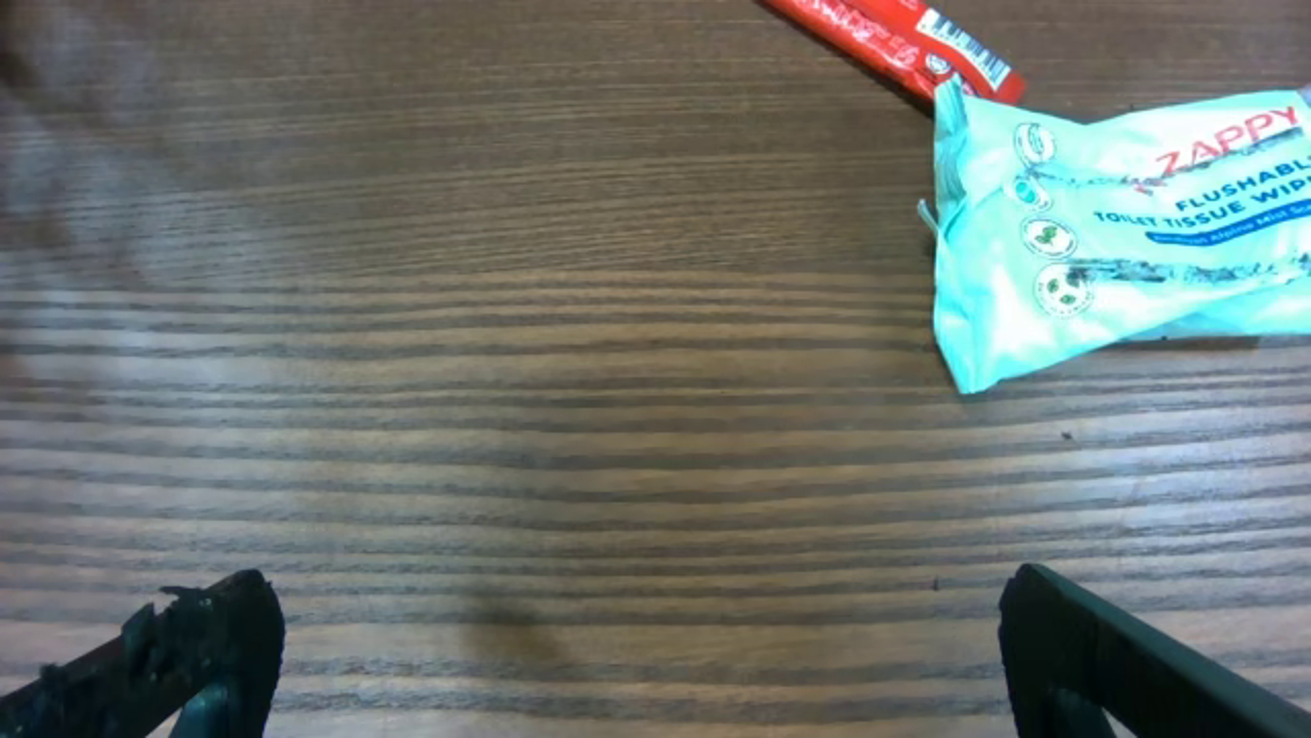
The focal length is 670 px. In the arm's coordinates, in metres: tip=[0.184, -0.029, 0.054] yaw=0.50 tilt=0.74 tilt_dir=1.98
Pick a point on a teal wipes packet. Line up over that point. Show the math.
Teal wipes packet: pixel (1127, 222)
Where the gripper would land: (627, 588)
Offset right in the picture ~ 0.129 m
Offset up in the picture ~ 0.094 m
Picture right, in the arm's axes = (cos(yaw), sin(yaw)) = (cos(0.50), sin(0.50)) = (0.878, 0.479)
Picture up, in the arm's axes = (-sin(yaw), cos(yaw)) = (-0.479, 0.878)
Move = offset right * picture right + offset up * picture up = 0.129 * (0.878, 0.479) + 0.094 * (-0.479, 0.878) = (0.068, 0.144) m
New position = tip + move = (0.184, -0.029) + (0.068, 0.144) = (0.252, 0.115) m
Distance to move = sqrt(0.068**2 + 0.144**2) = 0.159 m
Lined up before the move (within 0.02 m)? 0.159 >= 0.02, so no
